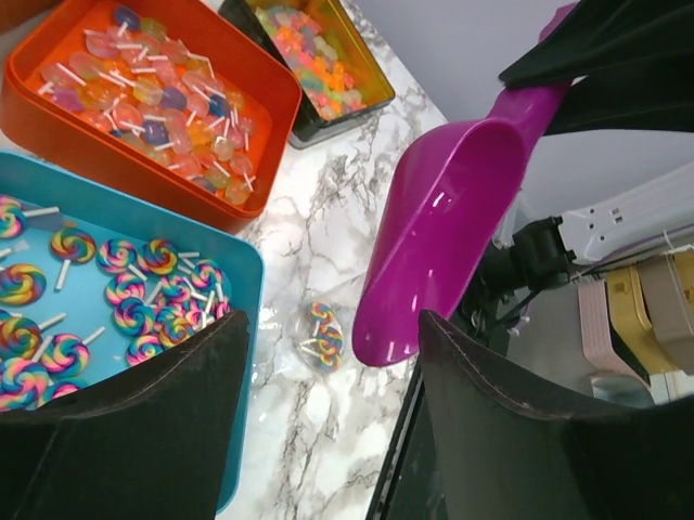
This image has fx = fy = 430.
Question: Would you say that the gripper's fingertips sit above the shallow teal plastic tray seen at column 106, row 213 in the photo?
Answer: No

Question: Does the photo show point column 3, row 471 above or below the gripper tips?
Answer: Below

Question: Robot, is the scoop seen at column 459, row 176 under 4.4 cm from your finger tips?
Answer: No

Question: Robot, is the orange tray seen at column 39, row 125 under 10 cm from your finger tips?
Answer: No

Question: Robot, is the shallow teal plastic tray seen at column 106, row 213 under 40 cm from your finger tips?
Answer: Yes

